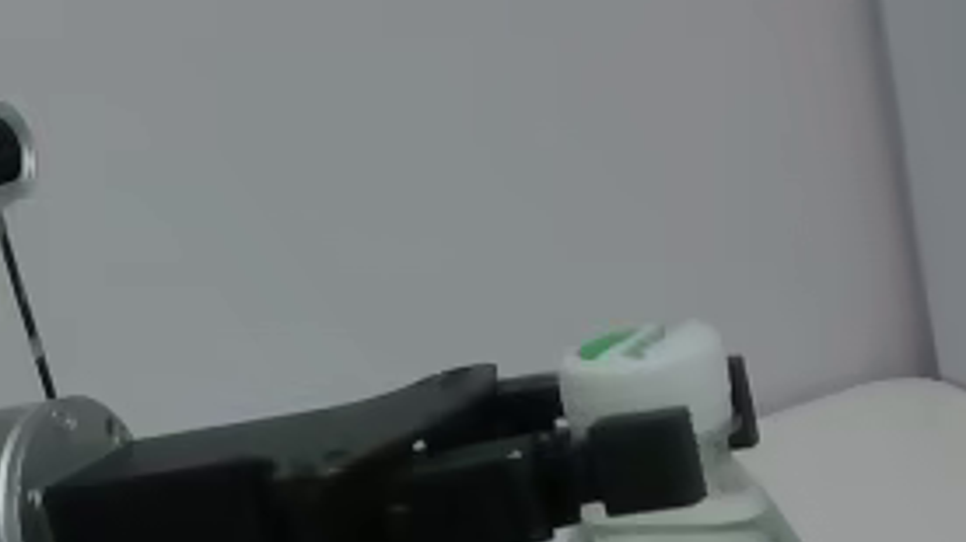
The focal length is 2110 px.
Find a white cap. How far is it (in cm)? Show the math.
Location: (631, 368)
Edges: (558, 379), (726, 379)
Apparent size = 726 - 558 = 168 px
Real size ≈ 3.1 cm
Distance from the camera = focal length · real size / apparent size = 2110 · 3.1 / 168 = 38.9 cm
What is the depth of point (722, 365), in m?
0.401
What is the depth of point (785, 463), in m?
0.805
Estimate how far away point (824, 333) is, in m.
0.903
